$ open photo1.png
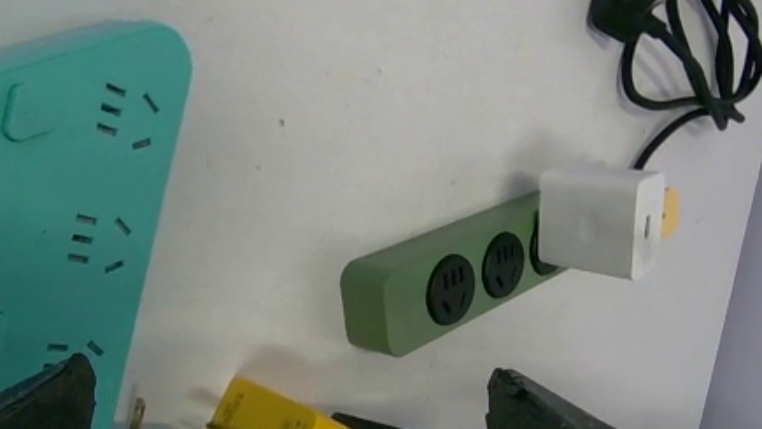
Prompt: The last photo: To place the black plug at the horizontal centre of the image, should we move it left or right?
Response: Left

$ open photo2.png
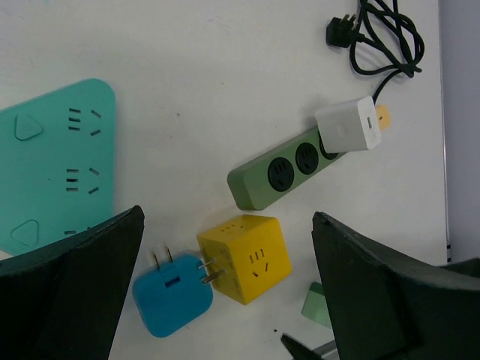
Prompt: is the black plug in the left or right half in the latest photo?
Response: Right

